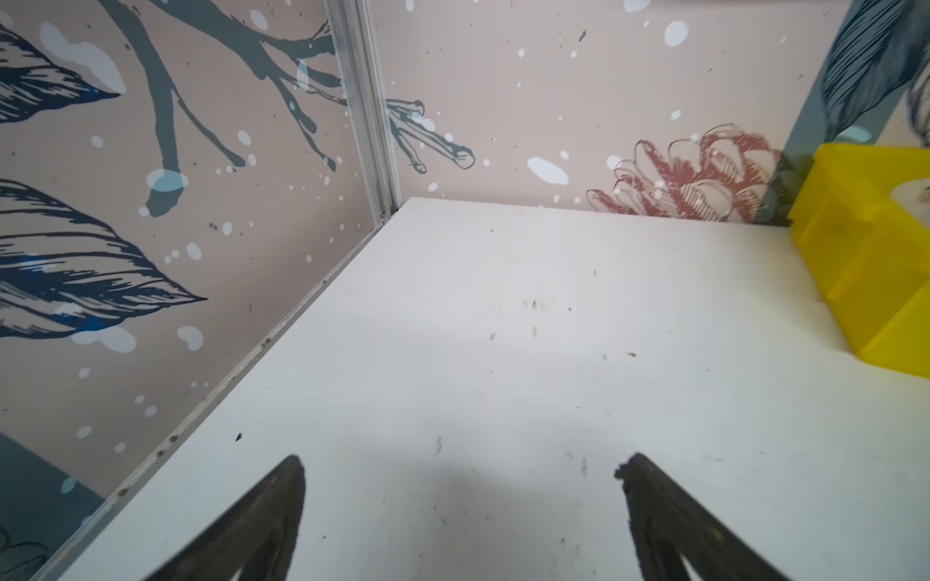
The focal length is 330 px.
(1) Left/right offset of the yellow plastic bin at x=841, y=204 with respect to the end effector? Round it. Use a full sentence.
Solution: For the fingers to line up with the yellow plastic bin at x=841, y=204, the hand should shift 14 inches right.
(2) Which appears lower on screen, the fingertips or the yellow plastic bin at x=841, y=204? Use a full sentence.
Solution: The fingertips are lower in the photo.
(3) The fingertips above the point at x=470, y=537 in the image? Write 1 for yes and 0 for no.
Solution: 1.
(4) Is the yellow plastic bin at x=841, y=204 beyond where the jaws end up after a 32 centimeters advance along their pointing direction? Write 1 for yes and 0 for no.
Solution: 0
